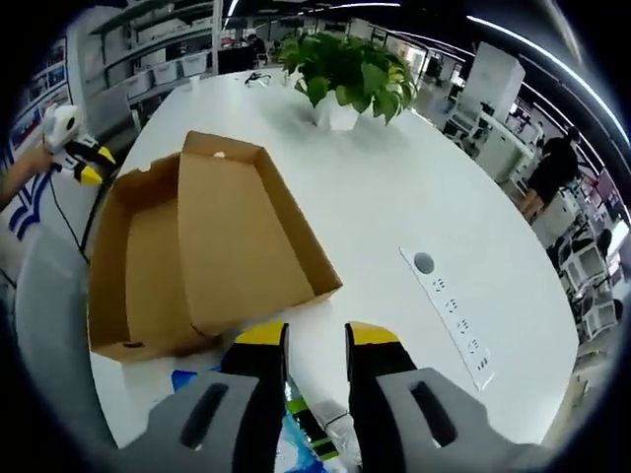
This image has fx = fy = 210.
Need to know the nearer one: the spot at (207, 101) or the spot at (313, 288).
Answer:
The spot at (313, 288)
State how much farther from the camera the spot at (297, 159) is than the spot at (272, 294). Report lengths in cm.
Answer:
About 22.0 centimeters
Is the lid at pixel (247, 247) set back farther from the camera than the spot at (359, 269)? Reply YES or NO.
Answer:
NO
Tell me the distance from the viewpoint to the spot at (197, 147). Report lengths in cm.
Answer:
About 29.5 centimeters
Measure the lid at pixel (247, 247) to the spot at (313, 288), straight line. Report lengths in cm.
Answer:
About 9.4 centimeters
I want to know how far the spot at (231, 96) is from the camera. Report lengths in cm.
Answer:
About 71.2 centimeters
